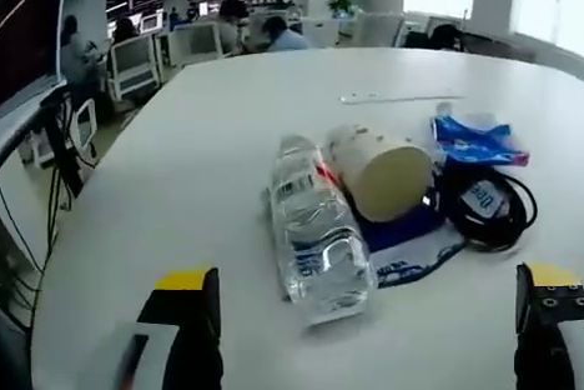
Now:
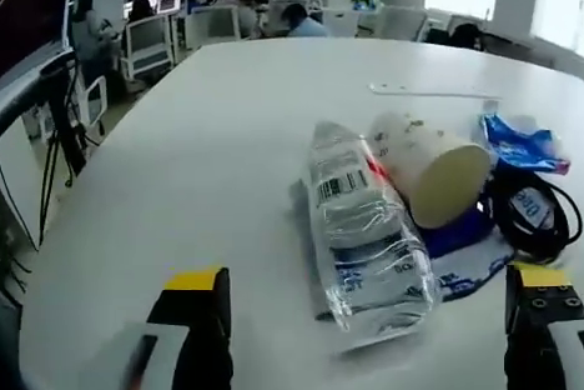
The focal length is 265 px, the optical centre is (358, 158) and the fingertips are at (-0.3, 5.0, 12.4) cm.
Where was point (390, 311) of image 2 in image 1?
[338, 292]
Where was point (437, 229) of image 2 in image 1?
[388, 222]
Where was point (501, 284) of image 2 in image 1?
[451, 271]
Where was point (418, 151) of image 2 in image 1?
[359, 155]
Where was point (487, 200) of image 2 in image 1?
[434, 194]
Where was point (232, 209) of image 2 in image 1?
[213, 218]
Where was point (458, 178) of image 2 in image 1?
[397, 176]
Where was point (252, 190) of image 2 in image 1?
[230, 200]
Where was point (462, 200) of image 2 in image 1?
[405, 196]
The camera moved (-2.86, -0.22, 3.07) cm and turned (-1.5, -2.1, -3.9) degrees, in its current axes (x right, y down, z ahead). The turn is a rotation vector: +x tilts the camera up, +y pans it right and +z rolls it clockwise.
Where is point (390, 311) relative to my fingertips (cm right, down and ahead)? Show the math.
Match in image 1: (338, 292)
Lens distortion: too large to triangulate
Depth by eye ≈ 12.3 cm
Right of the camera ≈ 1.7 cm
Down from the camera ≈ 8.1 cm
Offset = (right, down, depth) − fingertips = (1.7, 8.1, 12.3) − (-0.3, 5.0, 12.4) = (2.0, 3.1, -0.1) cm
Would the fingertips close on that exact spot? no
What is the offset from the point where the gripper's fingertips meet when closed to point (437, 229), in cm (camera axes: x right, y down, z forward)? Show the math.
Match in image 1: (388, 222)
Lens distortion: too large to triangulate
Depth by eye ≈ 18.2 cm
Right of the camera ≈ 5.7 cm
Down from the camera ≈ 5.2 cm
Offset = (right, down, depth) − fingertips = (5.7, 5.2, 18.2) − (-0.3, 5.0, 12.4) = (6.0, 0.2, 5.8) cm
Would the fingertips close on that exact spot? no
